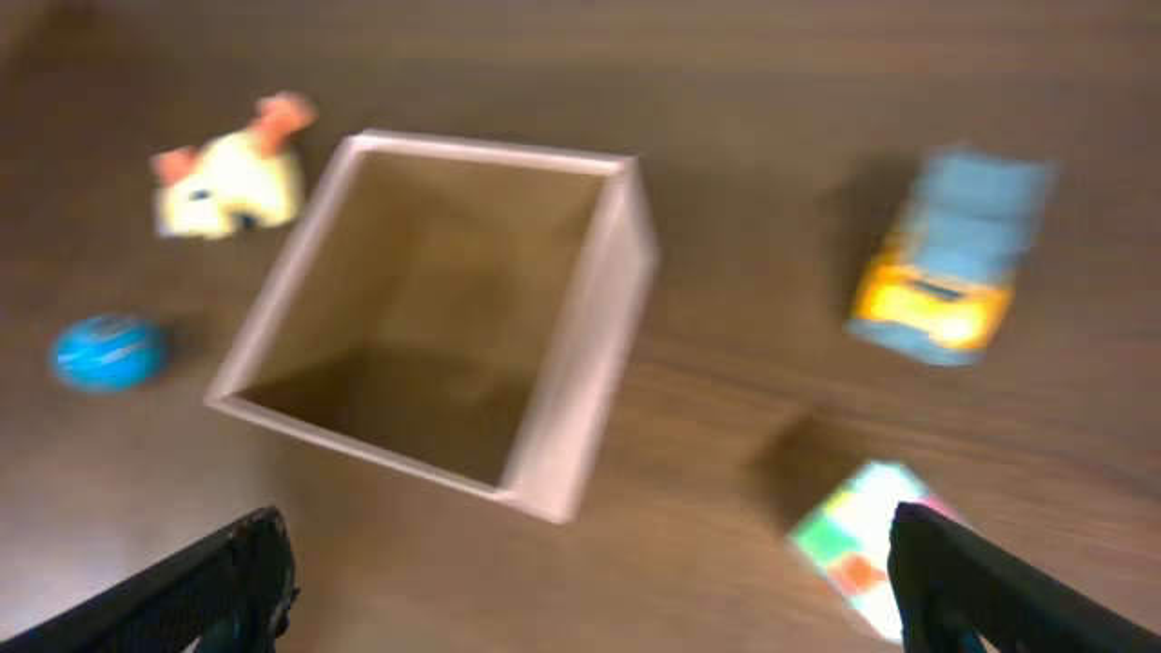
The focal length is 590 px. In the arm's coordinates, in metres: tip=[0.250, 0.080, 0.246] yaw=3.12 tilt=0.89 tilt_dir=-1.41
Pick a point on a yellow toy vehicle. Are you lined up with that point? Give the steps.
Yellow toy vehicle: pixel (933, 300)
Going straight down, the gripper lands at: (679, 584)
Error right in the picture ≈ 0.143 m
Error up in the picture ≈ 0.133 m
Picture right, in the arm's axes = (cos(yaw), sin(yaw)) = (cos(3.12), sin(3.12)) = (-1.000, 0.022)
Picture up, in the arm's axes = (-sin(yaw), cos(yaw)) = (-0.022, -1.000)
Move = error right * picture right + error up * picture up = 0.143 * (-1.000, 0.022) + 0.133 * (-0.022, -1.000) = (-0.146, -0.130) m
New position = tip + move = (0.250, 0.080) + (-0.146, -0.130) = (0.104, -0.050) m
Length of the move = sqrt((-0.146)^2 + (-0.130)^2) = 0.195 m
Lined up (within 0.02 m)? 0.195 >= 0.02, so no
